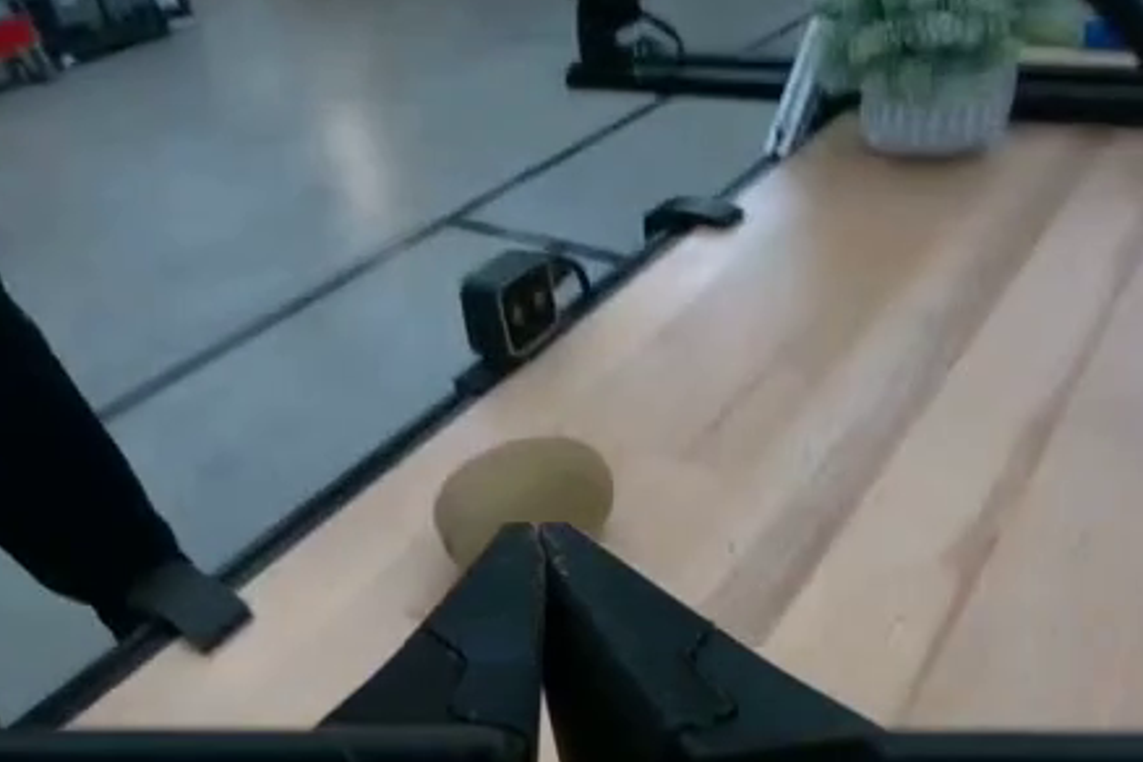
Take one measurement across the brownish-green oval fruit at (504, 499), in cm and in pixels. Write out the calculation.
Actual size: about 7.1 cm
Edges: (436, 515), (612, 475)
Size in the image = sqrt((612 - 436)^2 + (515 - 475)^2) = 180 px
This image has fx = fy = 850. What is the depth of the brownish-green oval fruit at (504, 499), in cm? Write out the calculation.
Distance = focal length * actual size / size in the image = 850 * 7.1 / 180 = 33.5 cm
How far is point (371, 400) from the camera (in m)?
1.95
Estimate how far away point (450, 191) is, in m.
2.91
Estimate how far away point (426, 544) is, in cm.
36.2
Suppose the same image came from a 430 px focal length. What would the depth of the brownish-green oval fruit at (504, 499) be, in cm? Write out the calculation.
Distance = focal length * actual size / size in the image = 430 * 7.1 / 180 = 17.0 cm
